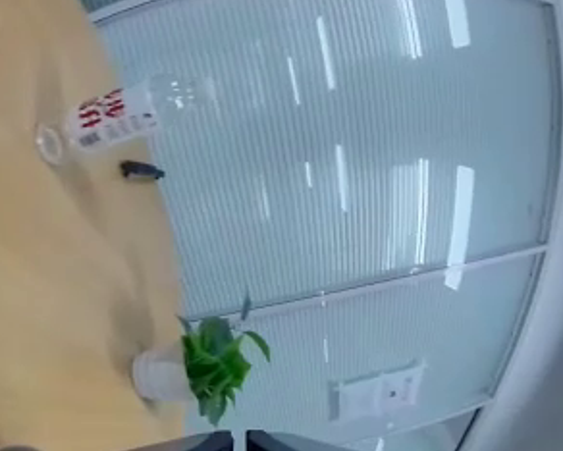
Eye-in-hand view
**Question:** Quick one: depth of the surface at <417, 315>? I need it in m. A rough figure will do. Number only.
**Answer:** 1.14

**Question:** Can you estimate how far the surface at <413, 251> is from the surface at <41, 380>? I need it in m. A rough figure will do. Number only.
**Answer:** 1.14

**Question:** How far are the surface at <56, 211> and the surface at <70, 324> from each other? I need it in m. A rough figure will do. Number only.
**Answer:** 0.15

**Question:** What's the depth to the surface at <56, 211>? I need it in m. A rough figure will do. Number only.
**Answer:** 0.31

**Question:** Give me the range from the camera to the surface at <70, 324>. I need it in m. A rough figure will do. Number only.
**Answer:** 0.29

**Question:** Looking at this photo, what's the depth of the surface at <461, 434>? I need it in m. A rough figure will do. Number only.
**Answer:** 1.48

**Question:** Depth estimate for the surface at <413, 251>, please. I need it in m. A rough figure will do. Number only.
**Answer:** 1.07

